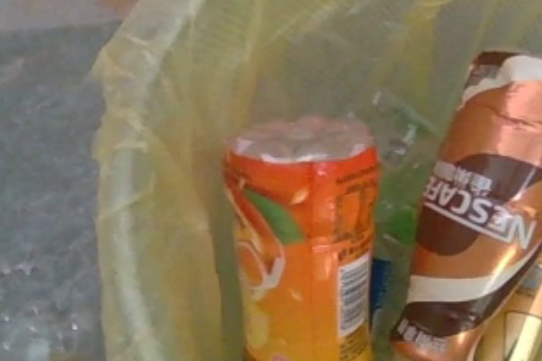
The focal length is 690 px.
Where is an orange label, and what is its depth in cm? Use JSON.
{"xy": [302, 214], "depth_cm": 26.1}
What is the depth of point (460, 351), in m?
0.288
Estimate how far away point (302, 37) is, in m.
0.292
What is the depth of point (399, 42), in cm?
32.8
